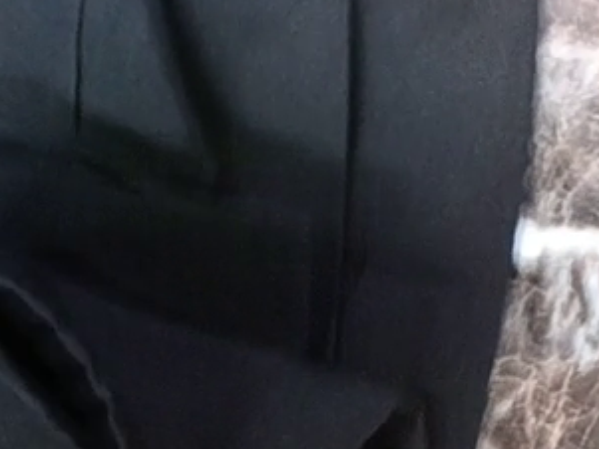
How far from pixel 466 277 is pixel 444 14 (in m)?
0.054

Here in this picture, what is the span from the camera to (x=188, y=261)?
13.7 cm

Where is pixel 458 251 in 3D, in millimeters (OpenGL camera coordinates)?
(32, -6, -135)

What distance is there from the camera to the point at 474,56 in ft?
0.445

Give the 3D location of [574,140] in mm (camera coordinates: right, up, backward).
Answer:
(58, 17, -134)

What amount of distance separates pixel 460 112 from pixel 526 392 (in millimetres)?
59

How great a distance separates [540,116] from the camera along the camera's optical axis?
13.6 cm

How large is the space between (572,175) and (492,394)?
1.85 inches

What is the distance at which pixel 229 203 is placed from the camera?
137 mm

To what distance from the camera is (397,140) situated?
0.136m

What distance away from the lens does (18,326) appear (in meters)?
0.123

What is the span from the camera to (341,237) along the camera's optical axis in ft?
0.443

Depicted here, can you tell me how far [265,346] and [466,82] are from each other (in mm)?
67

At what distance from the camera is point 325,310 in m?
0.133

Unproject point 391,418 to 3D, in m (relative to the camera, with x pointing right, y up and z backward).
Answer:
(0.019, -0.038, -0.130)

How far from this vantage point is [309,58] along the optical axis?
137 millimetres

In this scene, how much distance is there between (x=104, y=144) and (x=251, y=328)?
5.0cm
